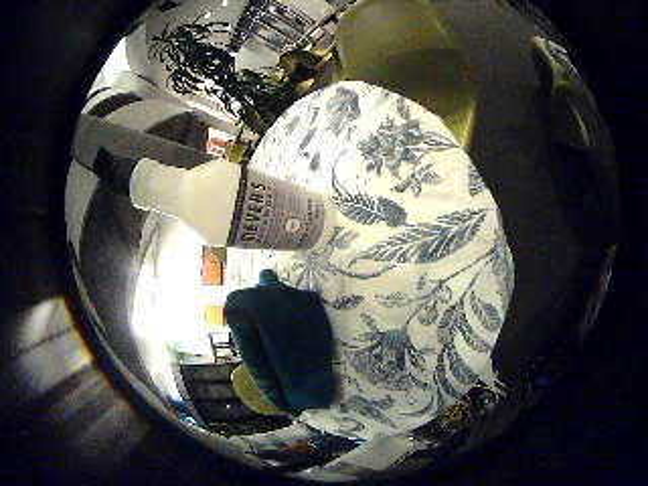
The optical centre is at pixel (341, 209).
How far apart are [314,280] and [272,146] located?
407 mm

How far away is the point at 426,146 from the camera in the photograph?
13.1cm

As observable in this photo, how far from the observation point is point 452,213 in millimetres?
107

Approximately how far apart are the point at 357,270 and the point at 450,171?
5.13 inches

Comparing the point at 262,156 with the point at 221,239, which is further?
the point at 262,156

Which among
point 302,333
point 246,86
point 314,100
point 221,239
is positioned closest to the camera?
point 221,239

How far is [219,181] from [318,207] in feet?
0.33

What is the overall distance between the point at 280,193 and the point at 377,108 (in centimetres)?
16.3

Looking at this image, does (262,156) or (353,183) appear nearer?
(353,183)

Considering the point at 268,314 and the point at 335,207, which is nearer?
the point at 268,314

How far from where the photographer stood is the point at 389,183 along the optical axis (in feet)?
0.49

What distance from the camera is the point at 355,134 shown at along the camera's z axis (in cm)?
19.7

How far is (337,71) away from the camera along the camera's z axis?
180.1 centimetres

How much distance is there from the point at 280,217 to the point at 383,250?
0.326ft

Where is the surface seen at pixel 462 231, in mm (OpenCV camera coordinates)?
(91, 22, 98)

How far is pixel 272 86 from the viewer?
1214mm

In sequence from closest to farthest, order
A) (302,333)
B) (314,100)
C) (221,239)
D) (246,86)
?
(221,239) → (302,333) → (314,100) → (246,86)

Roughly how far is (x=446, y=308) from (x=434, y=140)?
147 mm

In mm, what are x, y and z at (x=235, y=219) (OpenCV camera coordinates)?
(-83, 12, 101)

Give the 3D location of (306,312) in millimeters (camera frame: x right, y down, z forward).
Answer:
(-43, 123, 147)

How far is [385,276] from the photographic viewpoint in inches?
5.15

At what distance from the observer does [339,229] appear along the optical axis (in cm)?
18.0

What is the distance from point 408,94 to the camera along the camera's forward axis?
46.2cm
